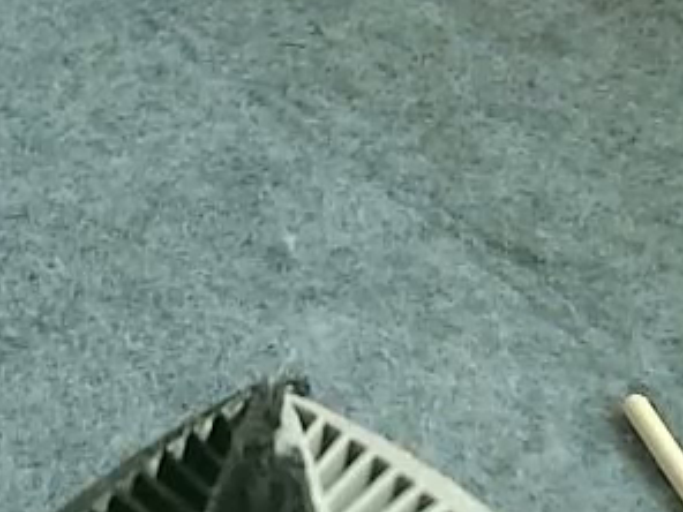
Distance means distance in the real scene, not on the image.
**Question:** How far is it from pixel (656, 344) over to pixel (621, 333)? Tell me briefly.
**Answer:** Looks like 0.3 inches.

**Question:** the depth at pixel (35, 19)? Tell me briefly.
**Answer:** Looks like 11.0 inches.

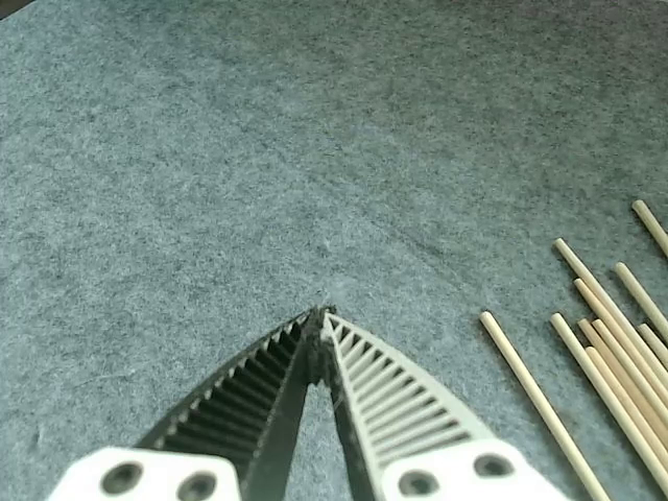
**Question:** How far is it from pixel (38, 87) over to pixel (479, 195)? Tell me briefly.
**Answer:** Looks like 11.2 inches.

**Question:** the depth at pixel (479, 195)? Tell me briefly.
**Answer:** Looks like 10.5 inches.

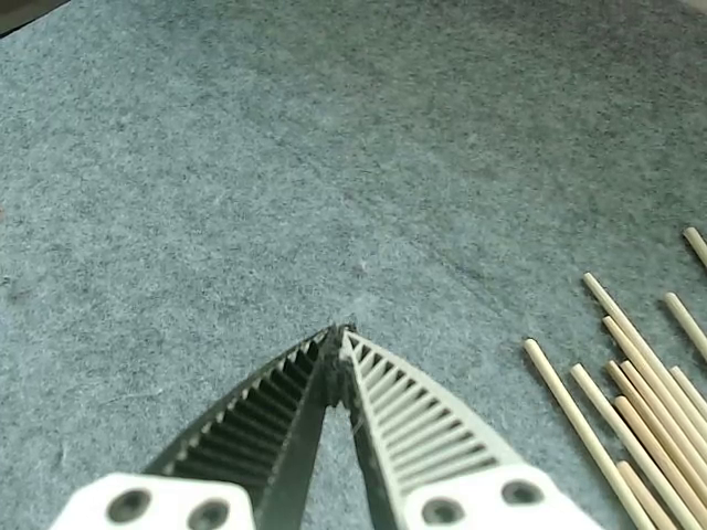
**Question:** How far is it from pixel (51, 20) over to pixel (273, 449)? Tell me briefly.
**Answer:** Looks like 15.0 inches.

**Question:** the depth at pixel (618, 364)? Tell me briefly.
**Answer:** Looks like 9.0 inches.

